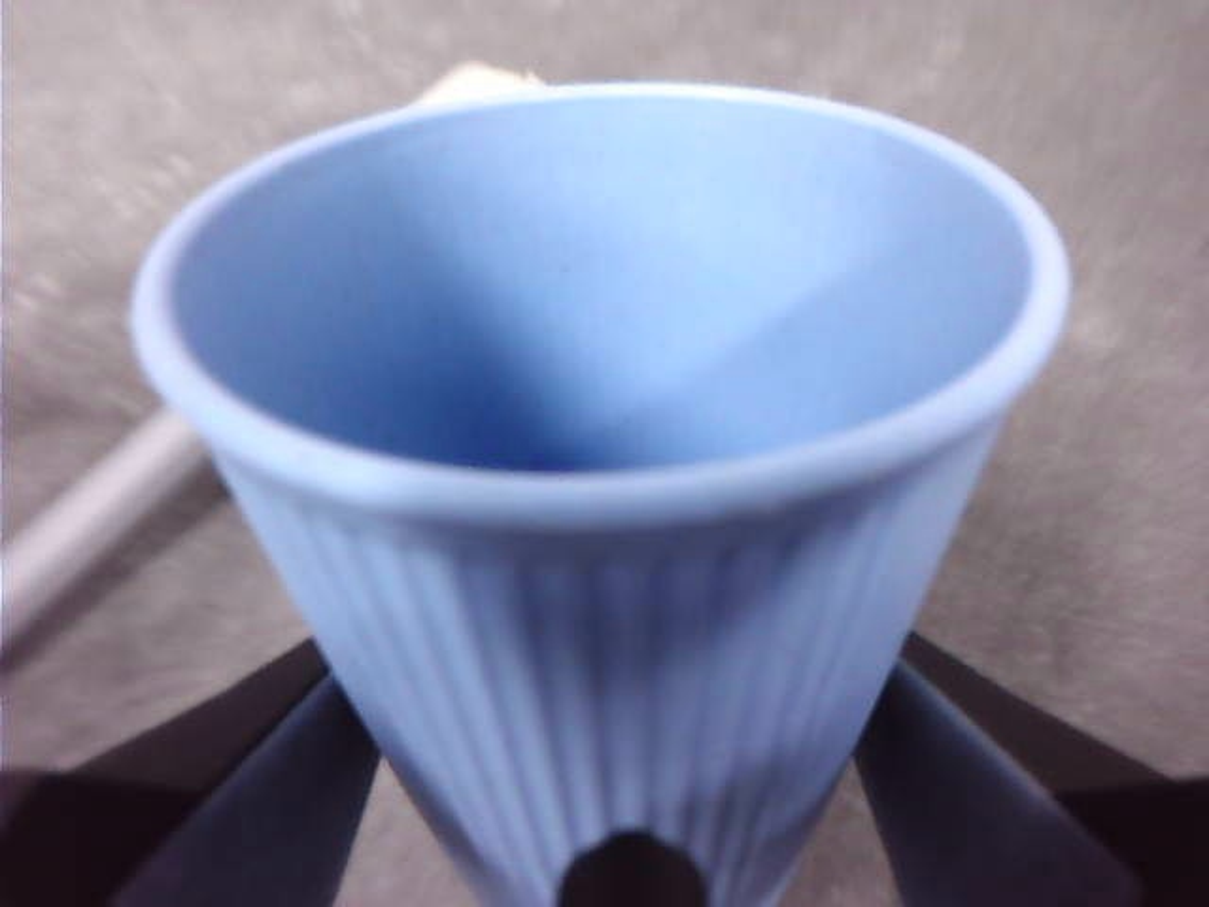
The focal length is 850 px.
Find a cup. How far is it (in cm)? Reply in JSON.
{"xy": [597, 395], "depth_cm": 13.0}
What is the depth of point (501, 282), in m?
0.118
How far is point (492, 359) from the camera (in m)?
0.123
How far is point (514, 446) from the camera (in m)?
0.132
